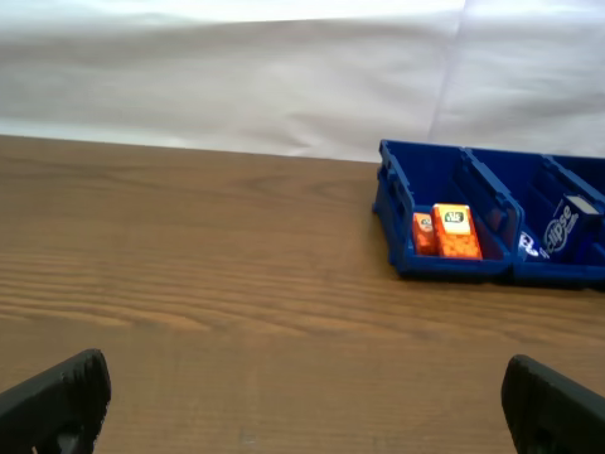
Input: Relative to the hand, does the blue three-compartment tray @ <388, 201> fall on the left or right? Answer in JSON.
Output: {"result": "right"}
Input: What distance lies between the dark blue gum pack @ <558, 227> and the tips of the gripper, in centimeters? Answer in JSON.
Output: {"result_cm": 41.1}
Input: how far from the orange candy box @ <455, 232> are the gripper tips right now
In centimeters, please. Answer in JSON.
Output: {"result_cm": 32.7}
